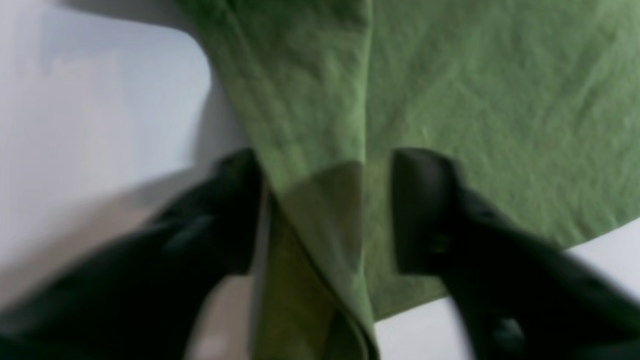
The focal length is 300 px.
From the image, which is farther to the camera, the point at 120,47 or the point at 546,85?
the point at 546,85

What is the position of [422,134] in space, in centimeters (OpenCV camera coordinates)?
(5.2, -2.3, 15.0)

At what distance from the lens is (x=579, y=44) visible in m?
0.173

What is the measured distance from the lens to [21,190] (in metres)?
0.105

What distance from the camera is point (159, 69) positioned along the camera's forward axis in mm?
120

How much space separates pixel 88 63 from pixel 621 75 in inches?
11.23

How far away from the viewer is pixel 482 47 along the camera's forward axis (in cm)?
16.0

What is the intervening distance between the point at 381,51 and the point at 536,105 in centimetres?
10.0

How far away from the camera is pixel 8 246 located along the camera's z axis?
103 millimetres

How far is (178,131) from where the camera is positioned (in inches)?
4.71

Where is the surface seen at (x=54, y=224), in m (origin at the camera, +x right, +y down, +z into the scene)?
(-0.092, 0.016, 0.106)

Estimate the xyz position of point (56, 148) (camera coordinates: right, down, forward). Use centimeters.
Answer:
(-9.3, -1.1, 10.9)

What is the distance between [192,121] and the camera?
0.121 meters

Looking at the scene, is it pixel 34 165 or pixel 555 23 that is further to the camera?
pixel 555 23

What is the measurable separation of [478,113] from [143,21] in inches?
6.44

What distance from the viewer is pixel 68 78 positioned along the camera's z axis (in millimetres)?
113

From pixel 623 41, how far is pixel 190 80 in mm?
256

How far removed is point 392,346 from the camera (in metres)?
0.135

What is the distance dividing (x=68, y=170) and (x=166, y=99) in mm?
42

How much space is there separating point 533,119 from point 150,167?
198mm

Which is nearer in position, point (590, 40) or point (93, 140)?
point (93, 140)
